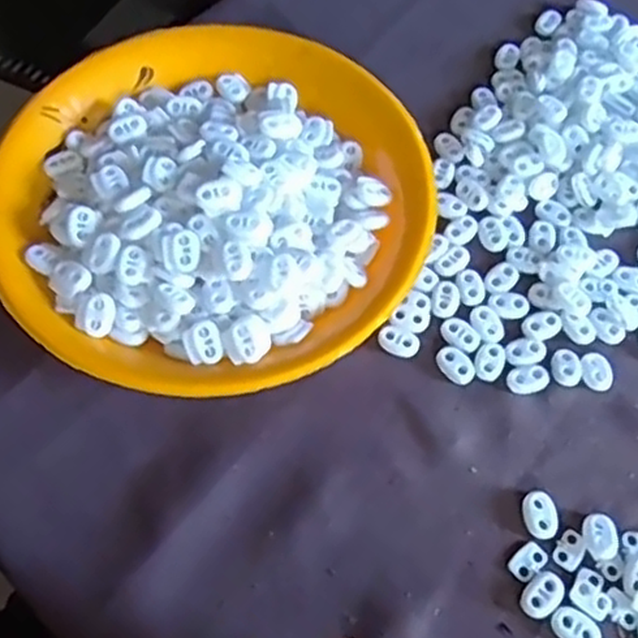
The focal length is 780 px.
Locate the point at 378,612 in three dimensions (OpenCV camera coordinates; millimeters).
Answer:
(27, 136, 363)

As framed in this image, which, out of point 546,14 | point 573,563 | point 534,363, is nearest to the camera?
point 573,563

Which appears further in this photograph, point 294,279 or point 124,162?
point 124,162

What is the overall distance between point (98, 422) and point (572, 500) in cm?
24.4

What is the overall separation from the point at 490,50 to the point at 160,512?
1.229ft

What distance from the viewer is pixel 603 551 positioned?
0.374m

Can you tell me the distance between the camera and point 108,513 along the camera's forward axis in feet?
1.261

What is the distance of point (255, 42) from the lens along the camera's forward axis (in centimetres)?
48.4

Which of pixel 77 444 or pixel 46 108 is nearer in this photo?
pixel 77 444

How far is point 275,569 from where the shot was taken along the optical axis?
14.67 inches

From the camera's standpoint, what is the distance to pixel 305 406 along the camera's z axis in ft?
1.351

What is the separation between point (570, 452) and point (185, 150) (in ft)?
0.872

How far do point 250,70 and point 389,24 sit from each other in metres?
0.122

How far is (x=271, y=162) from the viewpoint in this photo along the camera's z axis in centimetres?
43.7

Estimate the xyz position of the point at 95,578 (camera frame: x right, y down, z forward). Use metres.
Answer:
(-0.105, 0.122, 0.370)

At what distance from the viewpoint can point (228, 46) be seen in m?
0.487

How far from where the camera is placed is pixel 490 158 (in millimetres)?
481

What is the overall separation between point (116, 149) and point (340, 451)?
0.215 metres

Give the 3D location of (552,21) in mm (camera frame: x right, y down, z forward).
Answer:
(165, -210, 543)

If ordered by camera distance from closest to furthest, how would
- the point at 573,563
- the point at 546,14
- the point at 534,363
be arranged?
the point at 573,563, the point at 534,363, the point at 546,14

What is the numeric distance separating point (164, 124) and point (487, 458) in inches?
10.41

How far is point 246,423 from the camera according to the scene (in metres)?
0.406

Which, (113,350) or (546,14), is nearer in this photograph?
(113,350)
